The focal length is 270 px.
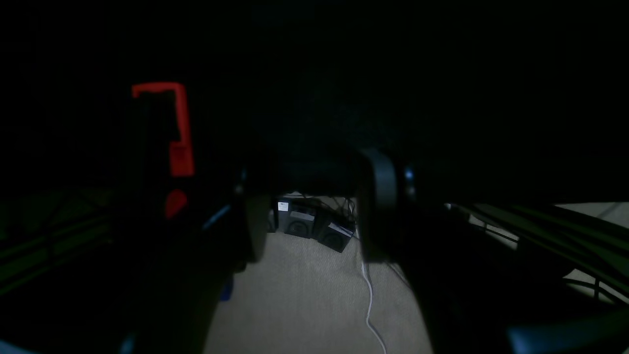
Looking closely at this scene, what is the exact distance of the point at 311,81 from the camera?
157 millimetres

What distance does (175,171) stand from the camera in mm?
163

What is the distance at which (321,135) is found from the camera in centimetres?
16.2

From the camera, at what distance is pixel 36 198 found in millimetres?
176

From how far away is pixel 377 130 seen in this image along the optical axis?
161mm

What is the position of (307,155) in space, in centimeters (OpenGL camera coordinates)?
(-0.7, 1.5, -16.3)

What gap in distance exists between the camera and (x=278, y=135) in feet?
0.532

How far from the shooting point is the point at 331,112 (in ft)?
0.523

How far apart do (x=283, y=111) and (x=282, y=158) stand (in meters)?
0.028

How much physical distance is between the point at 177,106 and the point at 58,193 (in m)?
0.105

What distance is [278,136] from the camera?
0.532ft

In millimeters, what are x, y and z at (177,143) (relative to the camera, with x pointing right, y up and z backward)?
(-85, 22, -160)

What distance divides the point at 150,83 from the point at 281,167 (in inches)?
3.73

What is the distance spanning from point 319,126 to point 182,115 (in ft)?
0.268

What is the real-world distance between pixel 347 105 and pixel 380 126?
2.3cm

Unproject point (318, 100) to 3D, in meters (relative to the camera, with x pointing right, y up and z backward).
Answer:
(-0.001, 0.047, -0.159)

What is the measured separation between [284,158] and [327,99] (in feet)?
0.143

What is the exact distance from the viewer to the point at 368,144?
0.162m
